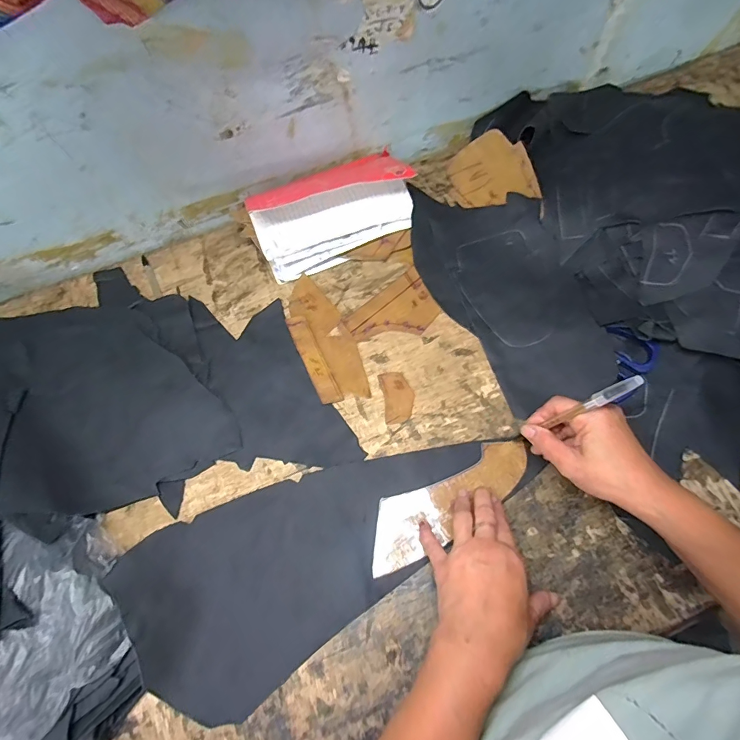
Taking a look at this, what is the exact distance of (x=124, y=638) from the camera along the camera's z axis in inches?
13.67

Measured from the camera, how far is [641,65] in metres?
0.636

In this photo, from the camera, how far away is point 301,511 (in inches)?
16.41

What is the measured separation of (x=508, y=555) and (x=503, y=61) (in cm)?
59.7

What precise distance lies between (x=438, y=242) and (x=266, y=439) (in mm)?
323

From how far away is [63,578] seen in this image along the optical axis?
34.5cm

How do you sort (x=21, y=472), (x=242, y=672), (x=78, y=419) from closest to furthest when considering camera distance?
(x=242, y=672), (x=21, y=472), (x=78, y=419)

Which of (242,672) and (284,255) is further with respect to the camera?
(284,255)

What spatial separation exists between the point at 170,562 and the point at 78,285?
0.391 meters

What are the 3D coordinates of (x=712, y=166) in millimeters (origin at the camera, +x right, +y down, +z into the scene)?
(368, -218, 448)

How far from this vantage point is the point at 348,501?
41.3 centimetres

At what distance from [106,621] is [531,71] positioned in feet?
2.616

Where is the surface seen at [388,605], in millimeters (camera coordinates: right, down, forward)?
(17, 212, 377)

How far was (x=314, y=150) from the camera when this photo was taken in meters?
0.559

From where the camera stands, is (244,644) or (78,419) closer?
(244,644)

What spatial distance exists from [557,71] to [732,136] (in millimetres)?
259

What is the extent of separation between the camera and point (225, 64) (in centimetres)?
43.3

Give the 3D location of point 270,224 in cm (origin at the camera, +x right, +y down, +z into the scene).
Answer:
(-12.2, -17.8, 51.1)

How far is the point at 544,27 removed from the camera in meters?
0.528

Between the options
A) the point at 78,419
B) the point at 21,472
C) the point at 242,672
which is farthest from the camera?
the point at 78,419

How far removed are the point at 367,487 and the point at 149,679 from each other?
23.8cm

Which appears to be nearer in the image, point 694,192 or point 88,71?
point 88,71

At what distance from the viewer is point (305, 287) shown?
1.715ft
